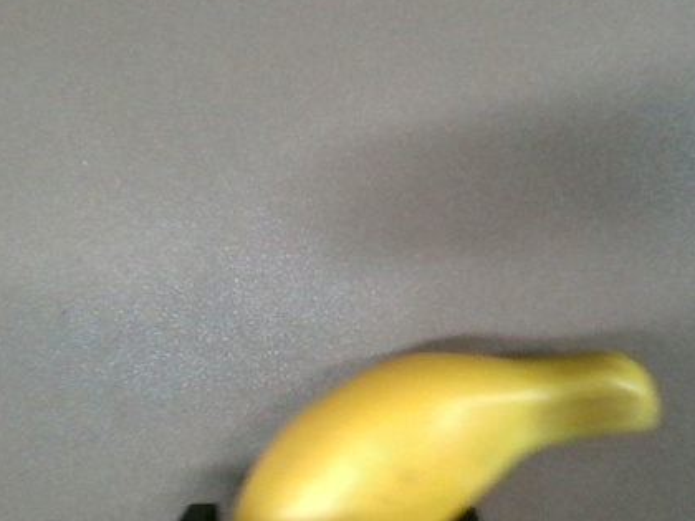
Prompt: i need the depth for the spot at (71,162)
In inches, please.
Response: 6.6 inches

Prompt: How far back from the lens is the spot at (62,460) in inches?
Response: 6.7 inches

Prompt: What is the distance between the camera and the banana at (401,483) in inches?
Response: 4.8 inches

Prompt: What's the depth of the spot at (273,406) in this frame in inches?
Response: 6.3 inches

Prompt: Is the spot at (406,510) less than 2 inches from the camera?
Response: No

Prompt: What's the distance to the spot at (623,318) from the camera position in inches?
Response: 5.7 inches

